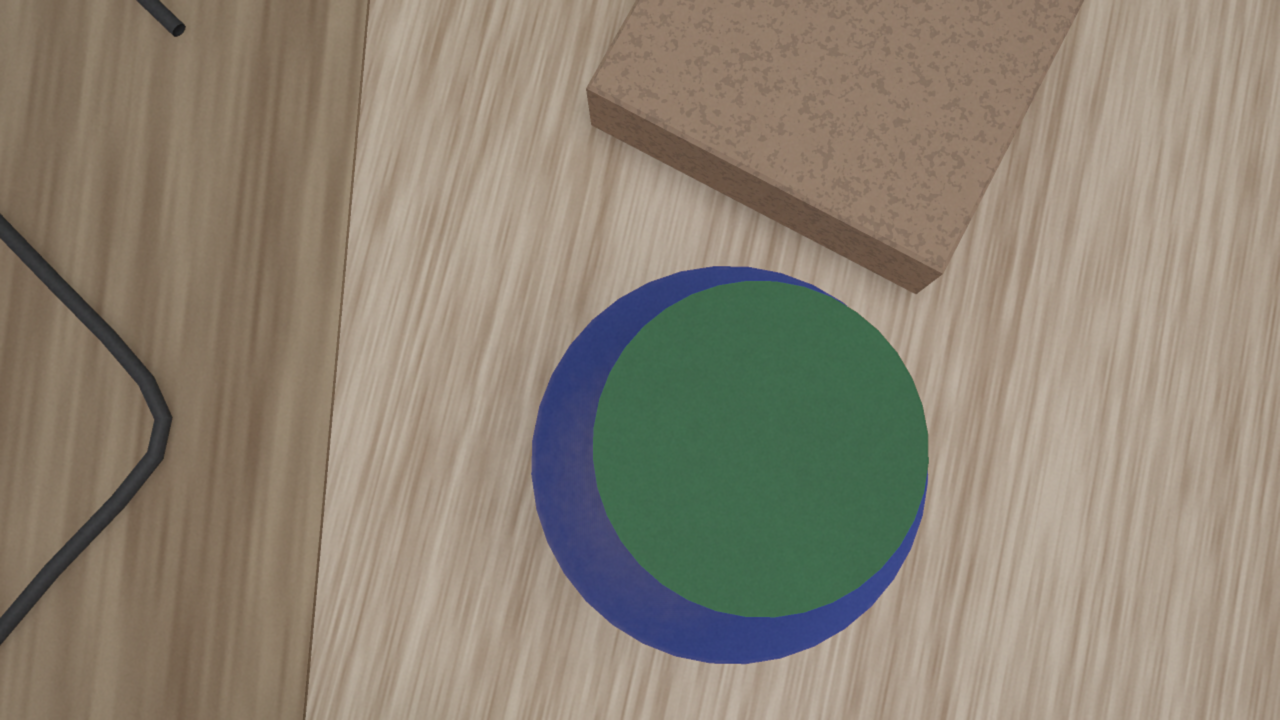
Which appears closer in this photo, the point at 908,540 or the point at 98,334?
the point at 908,540

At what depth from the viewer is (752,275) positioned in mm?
134

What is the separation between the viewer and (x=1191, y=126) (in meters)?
0.227

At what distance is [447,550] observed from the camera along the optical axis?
0.217 metres

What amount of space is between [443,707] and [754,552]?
0.440 ft

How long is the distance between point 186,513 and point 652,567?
0.488 ft

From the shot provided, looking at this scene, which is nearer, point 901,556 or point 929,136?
point 901,556

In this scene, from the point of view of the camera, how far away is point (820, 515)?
0.098 m

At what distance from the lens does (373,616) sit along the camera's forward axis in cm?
21.5

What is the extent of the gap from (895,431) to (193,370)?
0.164 metres

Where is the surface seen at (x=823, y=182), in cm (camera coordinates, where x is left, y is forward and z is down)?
(-3.4, 20.3, -3.2)

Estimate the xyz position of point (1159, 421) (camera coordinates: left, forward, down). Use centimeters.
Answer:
(-10.3, 21.9, 1.2)

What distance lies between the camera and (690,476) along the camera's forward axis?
99 mm

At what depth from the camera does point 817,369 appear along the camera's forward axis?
0.100 m

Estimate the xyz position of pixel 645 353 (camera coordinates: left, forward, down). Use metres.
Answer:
(-0.001, 0.100, -0.001)

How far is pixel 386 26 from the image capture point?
230mm

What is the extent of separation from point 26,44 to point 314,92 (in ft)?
0.199

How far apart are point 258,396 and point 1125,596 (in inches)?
6.84

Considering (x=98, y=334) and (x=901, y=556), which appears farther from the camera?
(x=98, y=334)

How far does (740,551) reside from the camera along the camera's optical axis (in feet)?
0.321

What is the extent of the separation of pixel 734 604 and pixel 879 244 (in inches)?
4.75
